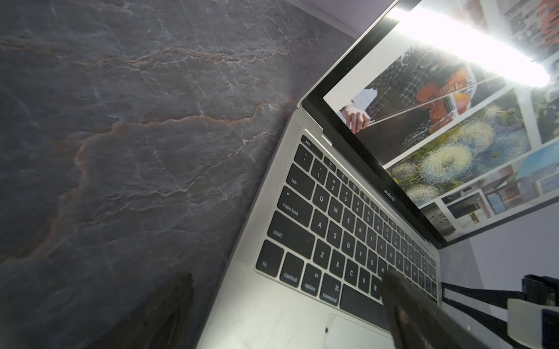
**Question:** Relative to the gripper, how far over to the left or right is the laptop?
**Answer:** right 6.3 cm

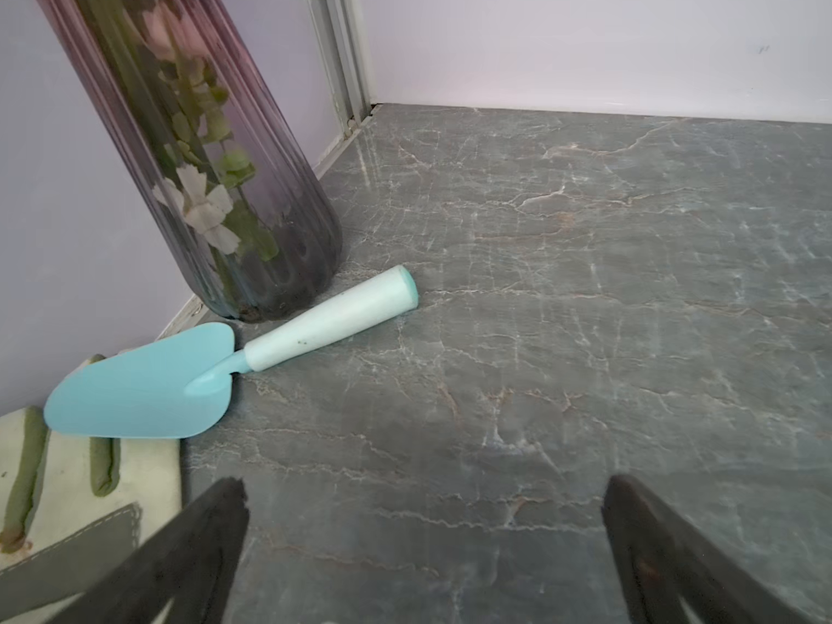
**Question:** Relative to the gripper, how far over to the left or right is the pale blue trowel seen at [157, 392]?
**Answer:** left 14.8 cm

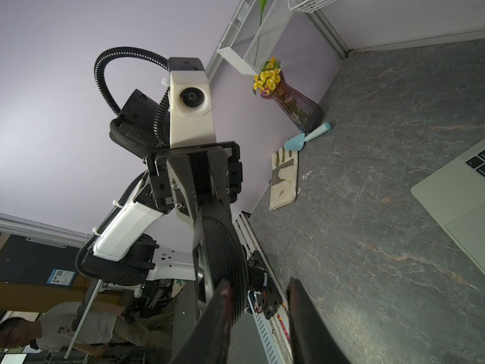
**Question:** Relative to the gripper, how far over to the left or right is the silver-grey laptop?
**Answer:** right 35.5 cm

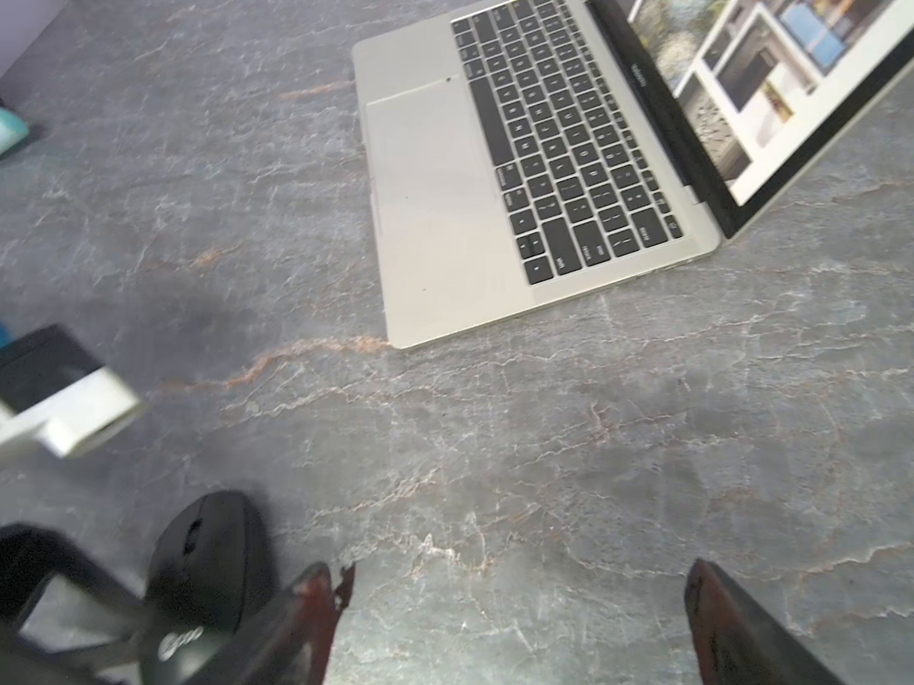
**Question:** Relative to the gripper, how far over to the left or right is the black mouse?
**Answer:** left 15.0 cm

